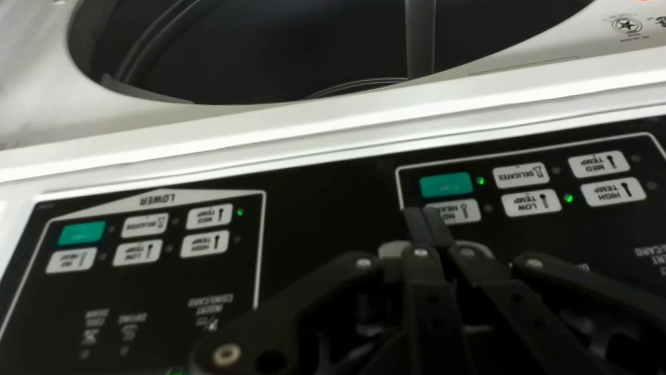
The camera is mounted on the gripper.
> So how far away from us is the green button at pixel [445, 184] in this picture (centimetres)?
about 19.8cm
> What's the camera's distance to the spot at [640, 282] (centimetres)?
about 15.6cm
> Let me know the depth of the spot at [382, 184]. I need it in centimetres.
about 20.5cm
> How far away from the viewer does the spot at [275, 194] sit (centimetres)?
about 21.2cm
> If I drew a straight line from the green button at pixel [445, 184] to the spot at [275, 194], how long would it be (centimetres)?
about 8.6cm
